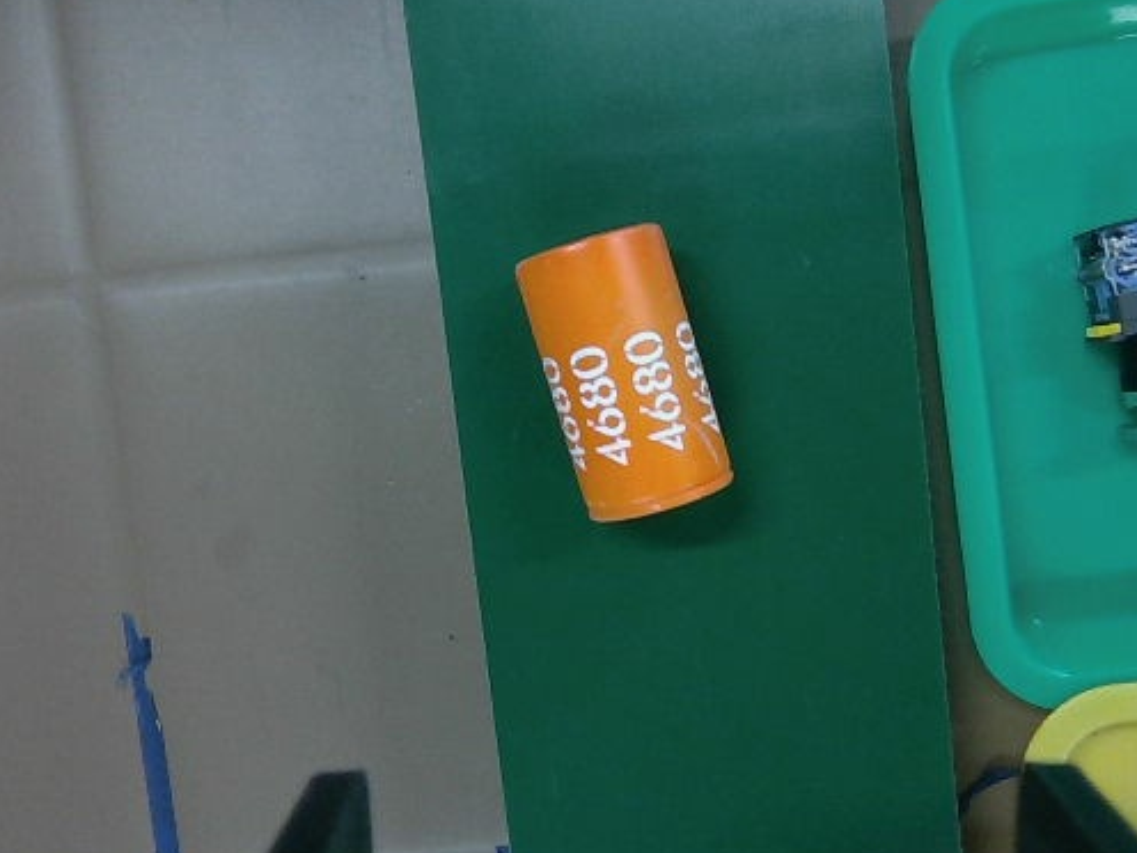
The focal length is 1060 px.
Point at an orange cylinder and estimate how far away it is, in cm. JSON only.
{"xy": [601, 294], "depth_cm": 30.5}
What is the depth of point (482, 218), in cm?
33.6
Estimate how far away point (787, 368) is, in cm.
33.5
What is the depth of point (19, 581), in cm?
43.3
